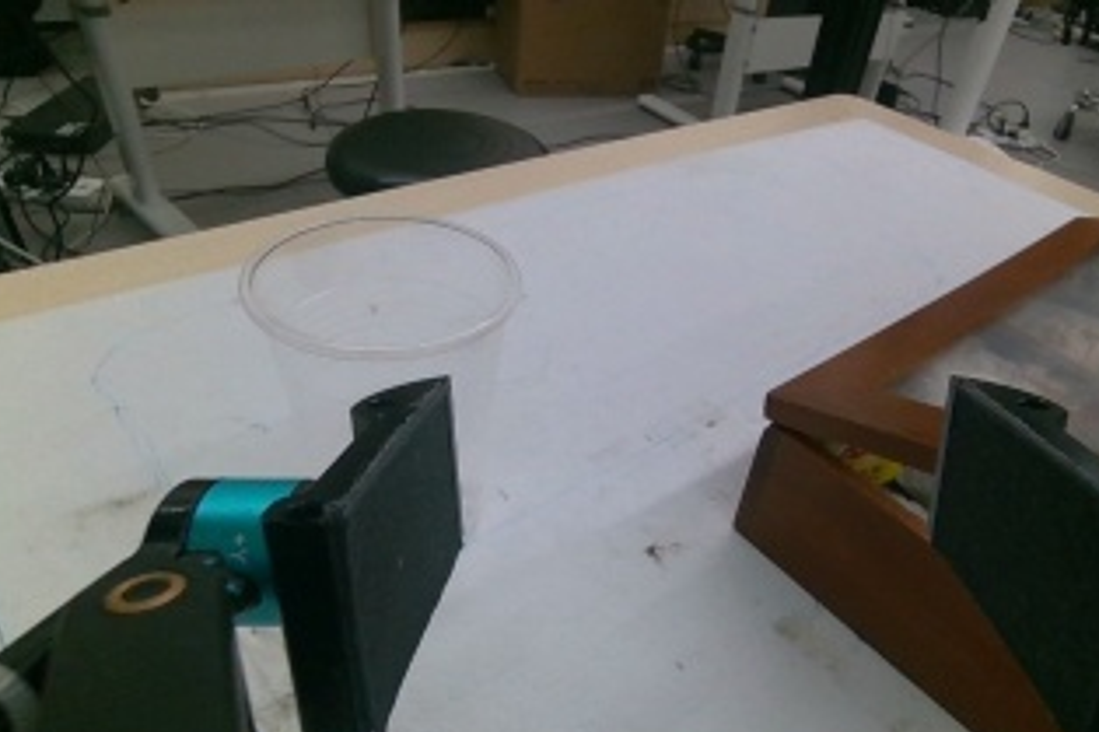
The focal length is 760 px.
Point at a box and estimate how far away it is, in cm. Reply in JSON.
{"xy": [582, 43], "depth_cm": 249.4}
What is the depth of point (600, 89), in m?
2.618
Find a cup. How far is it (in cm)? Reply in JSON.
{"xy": [379, 295], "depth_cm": 22.8}
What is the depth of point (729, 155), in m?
0.550
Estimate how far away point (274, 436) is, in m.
0.281
